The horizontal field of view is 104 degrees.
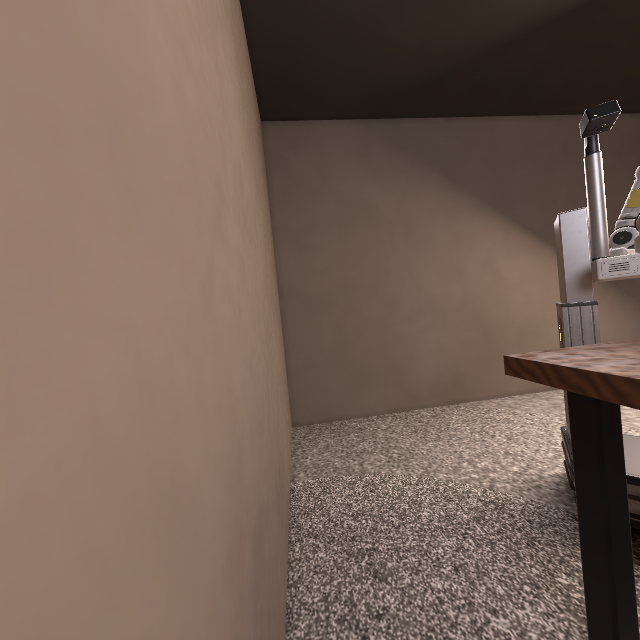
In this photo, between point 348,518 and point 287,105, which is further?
point 287,105

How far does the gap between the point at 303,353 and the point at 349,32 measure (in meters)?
2.22

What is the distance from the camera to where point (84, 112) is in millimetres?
167

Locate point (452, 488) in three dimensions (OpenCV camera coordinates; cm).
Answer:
(68.7, 87.4, 128.3)

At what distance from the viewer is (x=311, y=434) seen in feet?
6.66

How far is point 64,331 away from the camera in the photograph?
13.7cm

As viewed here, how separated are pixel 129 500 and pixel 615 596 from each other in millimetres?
1086

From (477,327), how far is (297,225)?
193.9 centimetres

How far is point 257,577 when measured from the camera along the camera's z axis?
0.50 metres

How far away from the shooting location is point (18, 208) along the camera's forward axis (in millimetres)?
120

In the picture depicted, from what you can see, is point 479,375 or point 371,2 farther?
point 479,375

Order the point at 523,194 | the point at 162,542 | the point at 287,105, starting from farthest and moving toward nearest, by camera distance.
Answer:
the point at 523,194 → the point at 287,105 → the point at 162,542

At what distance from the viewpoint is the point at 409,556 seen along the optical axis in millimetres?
954

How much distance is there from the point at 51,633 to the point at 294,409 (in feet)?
7.15

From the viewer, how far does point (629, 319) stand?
2.53m

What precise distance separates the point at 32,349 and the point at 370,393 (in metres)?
2.32

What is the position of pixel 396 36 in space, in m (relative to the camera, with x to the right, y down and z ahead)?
(0.492, -1.825, 1.592)

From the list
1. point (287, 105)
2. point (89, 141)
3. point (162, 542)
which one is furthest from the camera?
point (287, 105)

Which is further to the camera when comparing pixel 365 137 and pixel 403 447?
pixel 365 137

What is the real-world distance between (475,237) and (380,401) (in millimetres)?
1796

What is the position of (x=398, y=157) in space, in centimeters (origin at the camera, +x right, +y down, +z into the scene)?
(72.4, -149.8, 228.1)

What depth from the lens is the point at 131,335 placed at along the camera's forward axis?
0.19 meters

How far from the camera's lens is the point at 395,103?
2110mm
